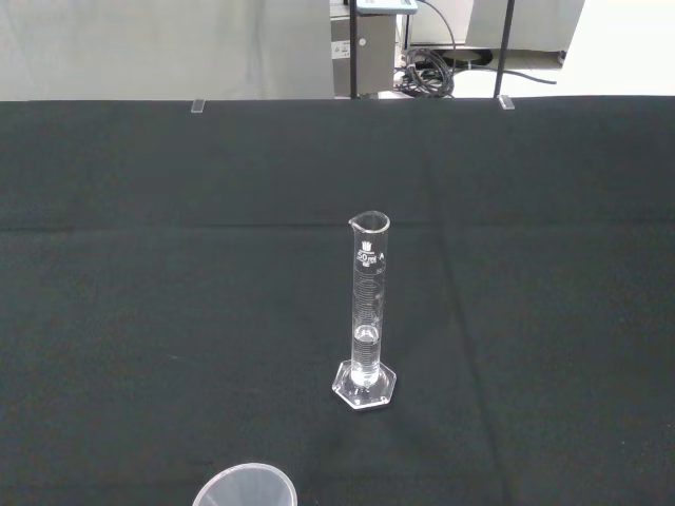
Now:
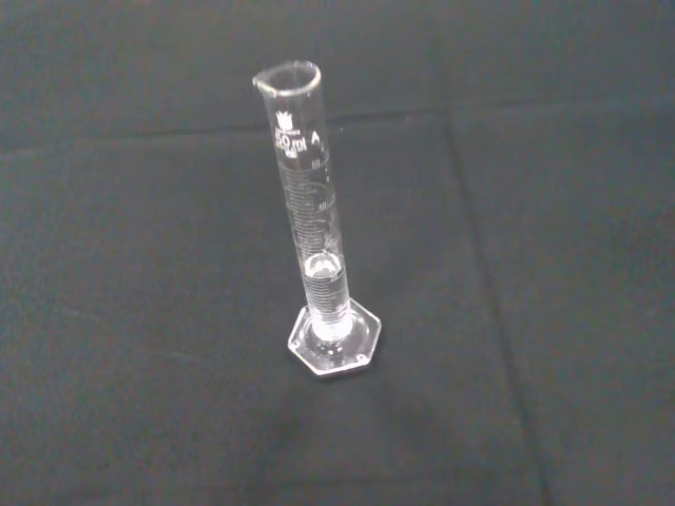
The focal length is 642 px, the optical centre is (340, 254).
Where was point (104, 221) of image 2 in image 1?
[188, 290]
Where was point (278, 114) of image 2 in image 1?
[363, 242]
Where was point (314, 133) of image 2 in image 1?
[381, 254]
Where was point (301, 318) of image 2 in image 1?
[340, 370]
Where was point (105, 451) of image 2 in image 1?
[208, 453]
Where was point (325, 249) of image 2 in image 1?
[373, 323]
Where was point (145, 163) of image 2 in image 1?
[214, 248]
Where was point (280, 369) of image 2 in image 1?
[326, 404]
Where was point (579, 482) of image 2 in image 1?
[527, 485]
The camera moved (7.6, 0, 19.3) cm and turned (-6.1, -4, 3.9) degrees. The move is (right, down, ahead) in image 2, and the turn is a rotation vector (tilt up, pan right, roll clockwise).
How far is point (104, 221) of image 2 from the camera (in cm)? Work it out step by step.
Same point in image 1: (188, 290)
Lens distortion: small
With the camera's turn undone = (188, 290) rotated by (6.1, 4, -3.9) degrees = (235, 230)
Disparity in x = 235 − 104 = 131 px
Pixels from centre = 235 − 340 = -105 px
Depth = (focal length × move right − pixels from centre × move ahead) / disparity = (642 × 7.6 − (-105) × 19.3) / 131 = (4879.2 − (-2026.5)) / 131 = 6905.7 / 131 = 52.7 cm
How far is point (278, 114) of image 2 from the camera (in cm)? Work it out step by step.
Same point in image 1: (363, 242)
Lens distortion: small
With the camera's turn undone = (363, 242) rotated by (6.1, 4, -3.9) degrees = (405, 170)
Disparity in x = 405 − 278 = 127 px
Pixels from centre = 405 − 340 = 65 px
Depth = (focal length × move right − pixels from centre × move ahead) / disparity = (642 × 7.6 − 65 × 19.3) / 127 = (4879.2 − 1254.5) / 127 = 3624.7 / 127 = 28.5 cm
